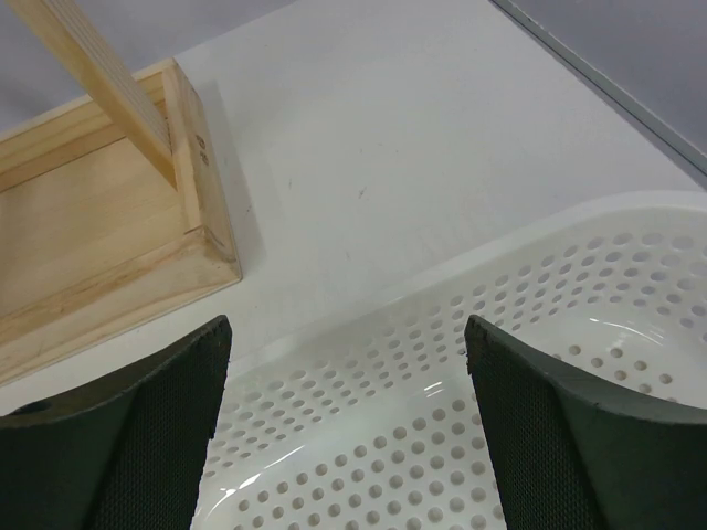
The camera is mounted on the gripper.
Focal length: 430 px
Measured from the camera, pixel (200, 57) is 48.7 cm away.
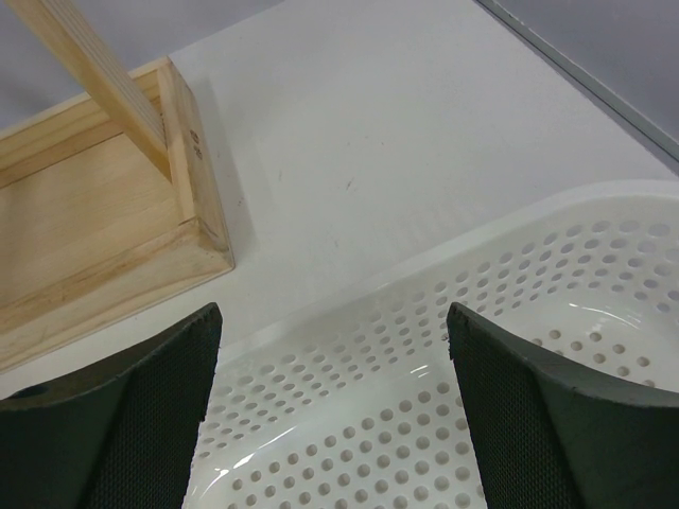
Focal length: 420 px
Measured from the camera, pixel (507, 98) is 34.1 cm away.
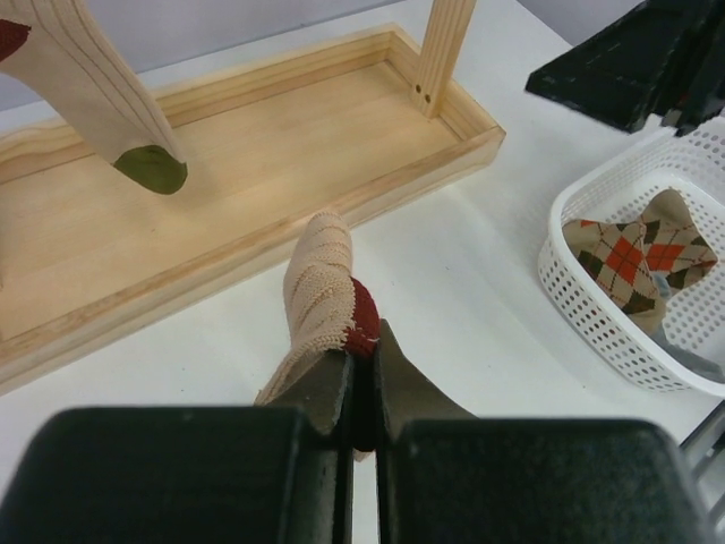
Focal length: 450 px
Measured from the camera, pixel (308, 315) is 12.9 cm away.
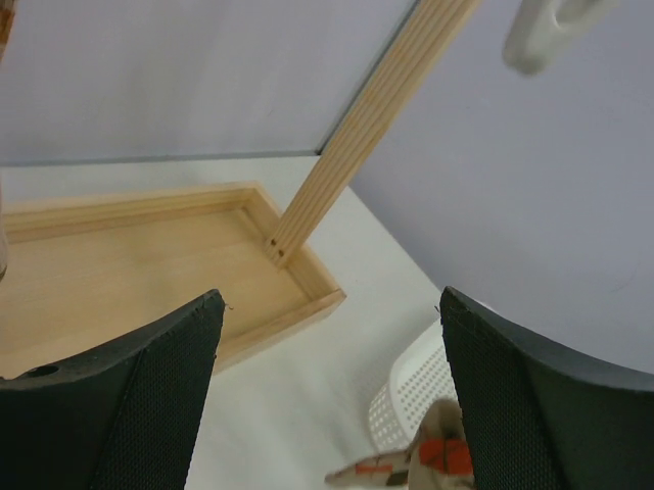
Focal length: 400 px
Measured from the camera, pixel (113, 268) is 45.6 cm away.
